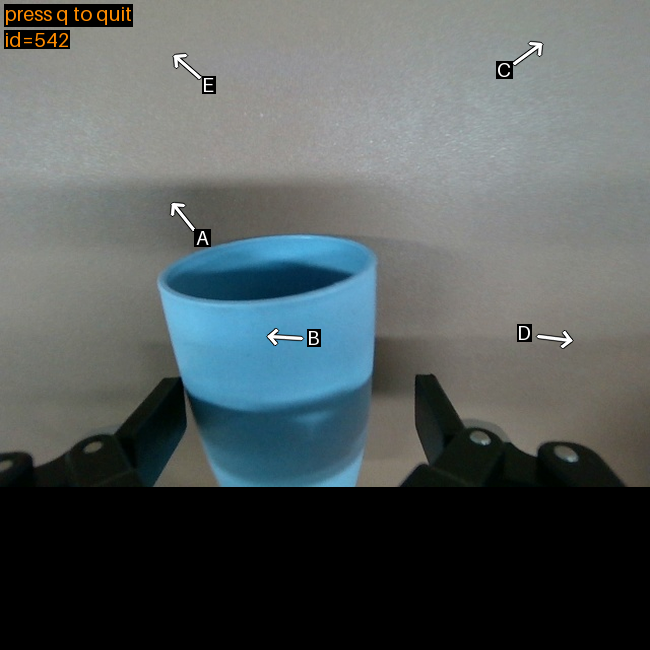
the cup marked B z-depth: 4.5 inches
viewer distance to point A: 6.8 inches
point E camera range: 6.4 inches
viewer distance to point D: 7.1 inches
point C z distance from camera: 6.2 inches
